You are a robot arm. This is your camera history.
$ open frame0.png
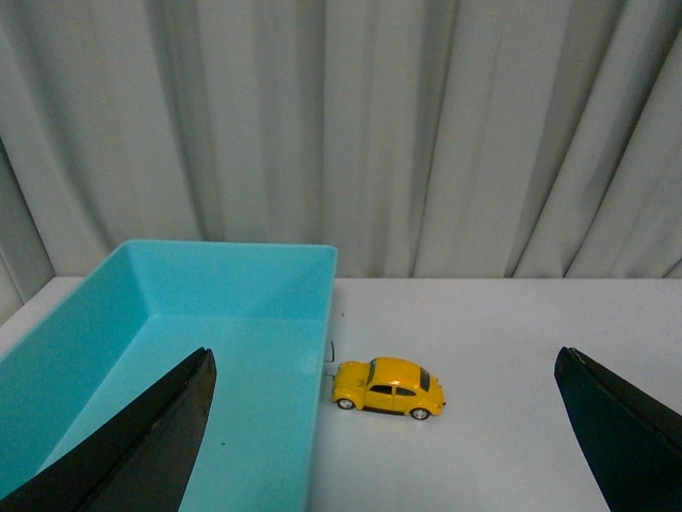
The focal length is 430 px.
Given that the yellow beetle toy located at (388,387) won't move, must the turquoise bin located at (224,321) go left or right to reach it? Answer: right
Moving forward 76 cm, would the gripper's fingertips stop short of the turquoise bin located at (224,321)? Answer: no
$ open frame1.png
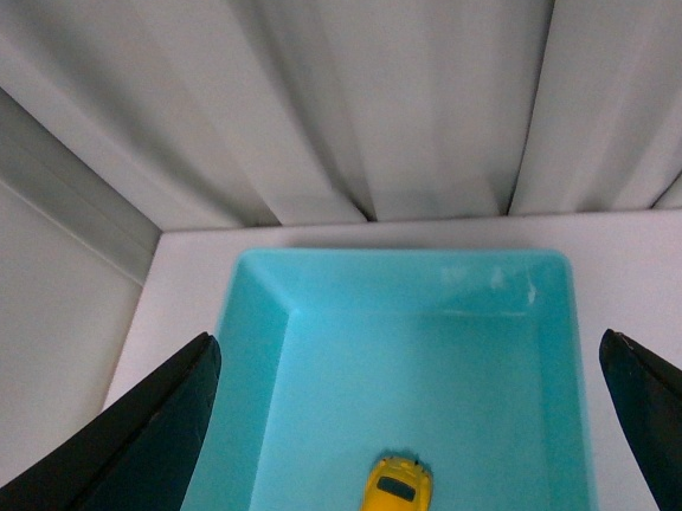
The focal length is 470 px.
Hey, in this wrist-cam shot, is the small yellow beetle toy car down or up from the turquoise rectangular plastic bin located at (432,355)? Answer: down
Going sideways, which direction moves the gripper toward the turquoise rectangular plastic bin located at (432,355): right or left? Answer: right
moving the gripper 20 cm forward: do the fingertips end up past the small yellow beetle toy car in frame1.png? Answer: yes
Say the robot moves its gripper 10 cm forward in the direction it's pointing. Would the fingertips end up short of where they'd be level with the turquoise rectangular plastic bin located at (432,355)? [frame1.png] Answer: yes
